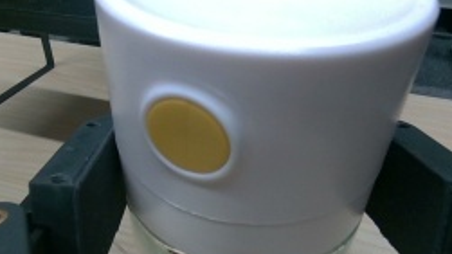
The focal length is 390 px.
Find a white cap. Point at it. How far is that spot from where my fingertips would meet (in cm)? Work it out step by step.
Where the fingertips would meet: at (239, 134), depth ≈ 11.2 cm
White cap: at (204, 51), depth ≈ 5.1 cm
Ahead = object depth - fingertip depth = 5.1 - 11.2 = -6.1 cm
Right of the fingertips ≈ -0.9 cm
Down from the fingertips ≈ -1.4 cm
Distance = √(ahead² + right² + down²) = √((-6.1)² + (-0.9)² + (-1.4)²) = 6.3 cm
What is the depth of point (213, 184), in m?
0.06
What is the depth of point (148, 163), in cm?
6.9
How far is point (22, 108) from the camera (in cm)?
43.6
